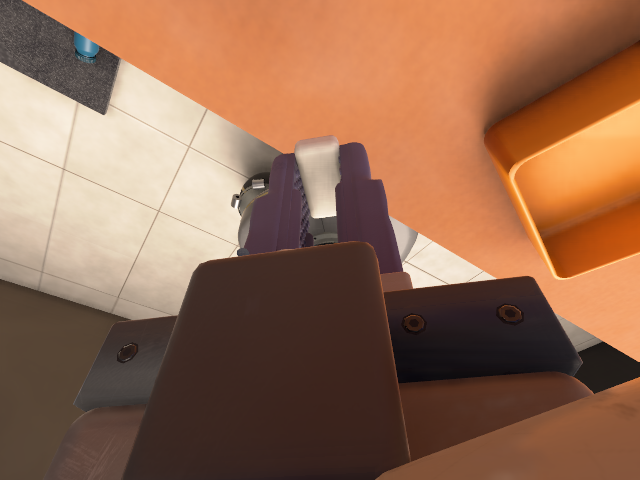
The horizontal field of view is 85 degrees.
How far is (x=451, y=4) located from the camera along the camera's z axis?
0.172 m

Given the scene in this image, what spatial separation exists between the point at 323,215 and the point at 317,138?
36mm

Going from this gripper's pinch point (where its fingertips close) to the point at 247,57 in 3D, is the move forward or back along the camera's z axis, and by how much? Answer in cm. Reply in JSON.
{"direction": "forward", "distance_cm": 3.3}

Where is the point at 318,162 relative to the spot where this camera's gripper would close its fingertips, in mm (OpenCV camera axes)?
(-2, -3, -15)

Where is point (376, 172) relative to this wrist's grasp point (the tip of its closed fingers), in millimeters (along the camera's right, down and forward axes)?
(37, -17, 83)

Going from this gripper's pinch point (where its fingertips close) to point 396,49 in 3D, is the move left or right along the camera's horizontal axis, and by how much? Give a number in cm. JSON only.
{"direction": "right", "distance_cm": 3.9}

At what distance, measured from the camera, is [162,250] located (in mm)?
1312

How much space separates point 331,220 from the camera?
87.1 centimetres

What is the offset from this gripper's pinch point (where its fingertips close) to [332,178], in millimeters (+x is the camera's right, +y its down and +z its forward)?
(4, 3, -10)

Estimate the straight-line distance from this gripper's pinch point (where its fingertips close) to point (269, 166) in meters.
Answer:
0.941

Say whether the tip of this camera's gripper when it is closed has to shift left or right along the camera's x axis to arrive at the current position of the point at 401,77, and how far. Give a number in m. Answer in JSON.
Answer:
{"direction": "right", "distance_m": 0.044}

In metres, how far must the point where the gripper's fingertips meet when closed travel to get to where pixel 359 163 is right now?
0.028

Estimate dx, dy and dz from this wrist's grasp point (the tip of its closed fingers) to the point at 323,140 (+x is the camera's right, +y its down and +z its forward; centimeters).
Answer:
(0.0, -1.1, -1.8)

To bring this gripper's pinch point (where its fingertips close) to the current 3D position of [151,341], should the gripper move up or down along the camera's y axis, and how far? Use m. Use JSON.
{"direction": "down", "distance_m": 0.051}

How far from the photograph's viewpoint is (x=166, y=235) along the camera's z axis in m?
1.259

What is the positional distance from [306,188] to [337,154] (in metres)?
0.021

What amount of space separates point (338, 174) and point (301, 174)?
0.015 m

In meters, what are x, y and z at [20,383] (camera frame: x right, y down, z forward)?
(-1.083, 0.519, 1.263)

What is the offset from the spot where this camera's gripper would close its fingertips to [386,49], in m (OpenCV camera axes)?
(0.034, -0.073, 0.030)

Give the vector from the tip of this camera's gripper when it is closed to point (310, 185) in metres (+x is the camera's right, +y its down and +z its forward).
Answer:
(-0.005, 0.005, -0.007)
